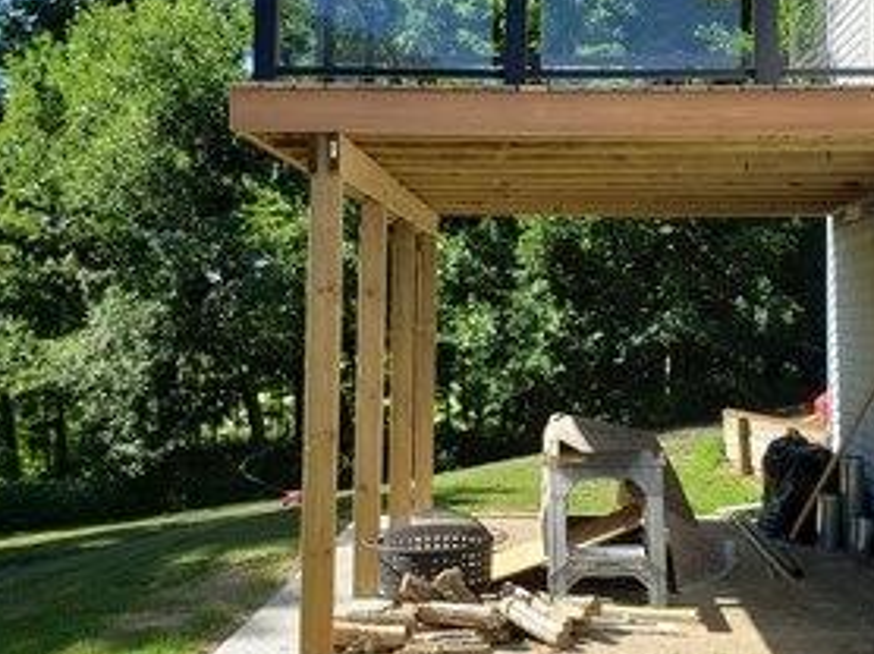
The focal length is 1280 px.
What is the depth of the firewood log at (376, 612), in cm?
684.0
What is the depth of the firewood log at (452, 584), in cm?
728.1
